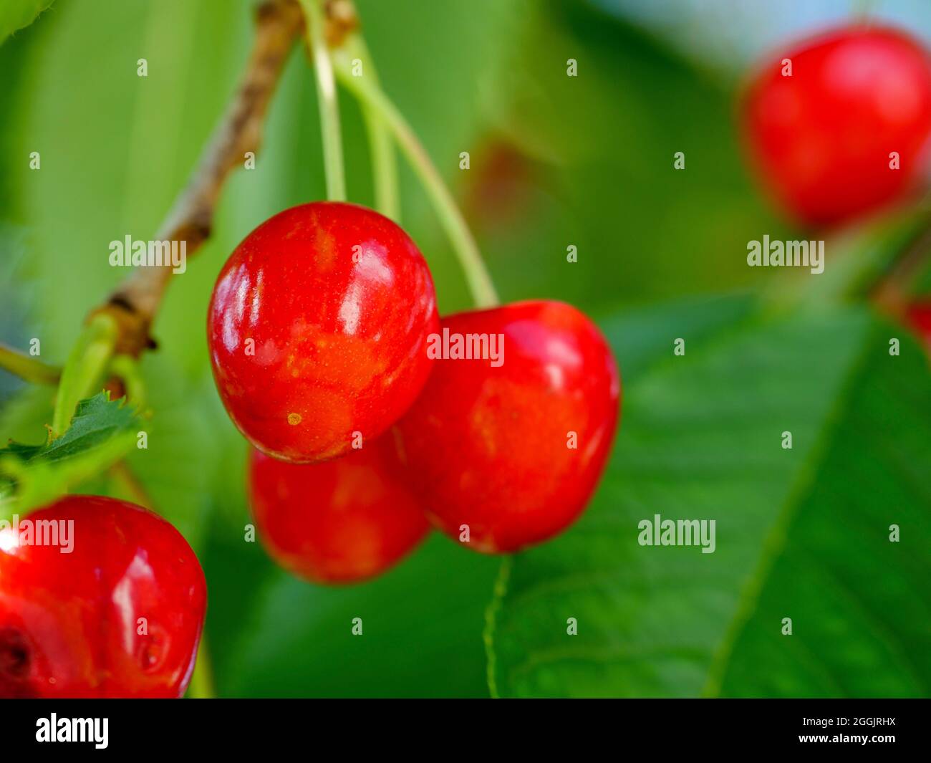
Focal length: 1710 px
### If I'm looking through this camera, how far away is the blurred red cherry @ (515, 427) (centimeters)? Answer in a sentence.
It's about 14.9 centimetres away.

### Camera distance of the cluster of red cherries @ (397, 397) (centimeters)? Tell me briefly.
Estimated at 14.0 centimetres.

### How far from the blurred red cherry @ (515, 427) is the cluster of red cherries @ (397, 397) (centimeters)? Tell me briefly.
Looks like 1.4 centimetres.

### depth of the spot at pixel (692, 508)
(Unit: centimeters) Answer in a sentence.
It's about 18.2 centimetres away.

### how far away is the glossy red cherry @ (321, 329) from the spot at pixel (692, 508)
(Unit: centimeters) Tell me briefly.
roughly 6.2 centimetres

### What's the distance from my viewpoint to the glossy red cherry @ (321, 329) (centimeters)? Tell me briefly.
Maybe 13.5 centimetres.

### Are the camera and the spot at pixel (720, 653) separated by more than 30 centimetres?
nope

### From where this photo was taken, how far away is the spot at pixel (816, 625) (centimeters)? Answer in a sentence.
It's roughly 17.2 centimetres from the lens.

